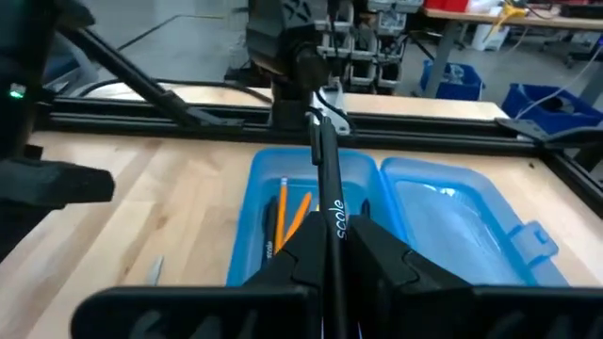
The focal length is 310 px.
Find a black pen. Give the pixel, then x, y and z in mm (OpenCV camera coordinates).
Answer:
[332,203], at (10, 12, 106)

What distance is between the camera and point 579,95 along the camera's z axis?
2.308 metres

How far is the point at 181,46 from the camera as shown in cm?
307.3

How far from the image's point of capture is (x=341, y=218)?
0.099 metres

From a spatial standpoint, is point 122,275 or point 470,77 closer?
point 122,275

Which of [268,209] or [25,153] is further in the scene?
[268,209]

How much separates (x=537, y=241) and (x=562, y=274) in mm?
35

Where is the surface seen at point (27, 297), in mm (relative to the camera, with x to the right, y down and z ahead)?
(-220, 101, 239)

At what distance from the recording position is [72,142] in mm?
405

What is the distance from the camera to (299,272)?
0.063m

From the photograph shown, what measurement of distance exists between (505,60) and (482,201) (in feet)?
11.934

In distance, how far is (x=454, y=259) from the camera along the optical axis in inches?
11.33

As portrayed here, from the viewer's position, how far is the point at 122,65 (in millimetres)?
364

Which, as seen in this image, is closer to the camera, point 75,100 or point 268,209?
point 268,209

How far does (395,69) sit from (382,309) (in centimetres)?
206.7

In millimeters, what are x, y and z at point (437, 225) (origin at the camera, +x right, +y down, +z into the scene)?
(142, 59, 321)

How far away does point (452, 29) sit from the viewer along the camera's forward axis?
6.362 feet

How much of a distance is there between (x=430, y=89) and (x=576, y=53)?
2359mm
